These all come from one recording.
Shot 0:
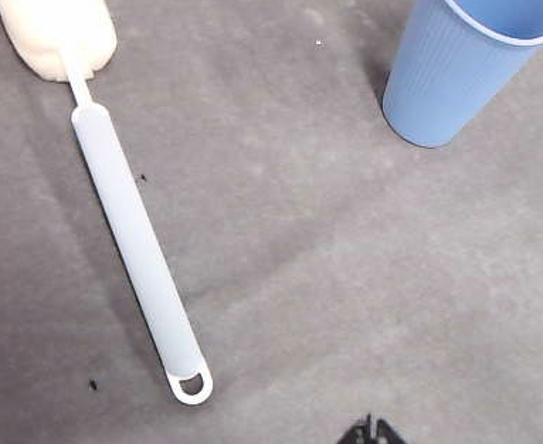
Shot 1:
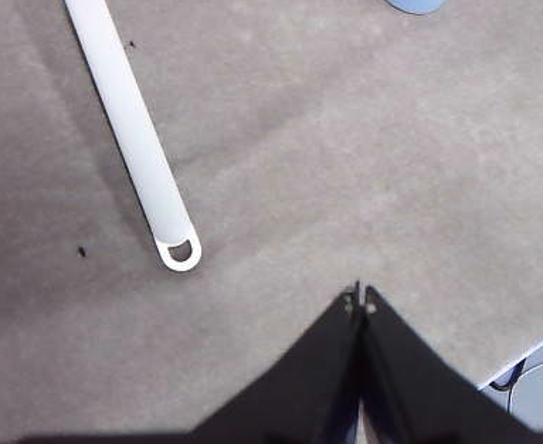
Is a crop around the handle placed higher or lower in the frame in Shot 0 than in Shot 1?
Lower

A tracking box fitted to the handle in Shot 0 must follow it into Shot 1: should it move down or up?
Up

